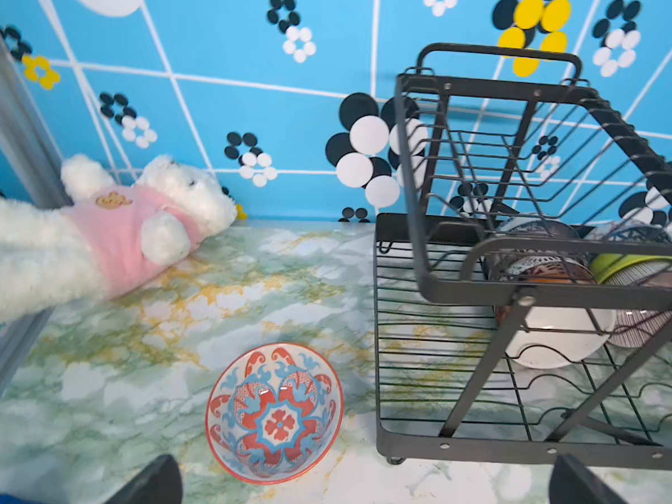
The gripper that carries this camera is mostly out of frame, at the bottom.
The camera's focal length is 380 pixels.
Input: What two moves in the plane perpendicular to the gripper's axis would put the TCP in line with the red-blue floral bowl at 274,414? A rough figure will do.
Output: Left 9 centimeters, down 22 centimeters.
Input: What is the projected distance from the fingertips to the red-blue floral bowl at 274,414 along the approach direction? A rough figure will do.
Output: About 22 centimeters.
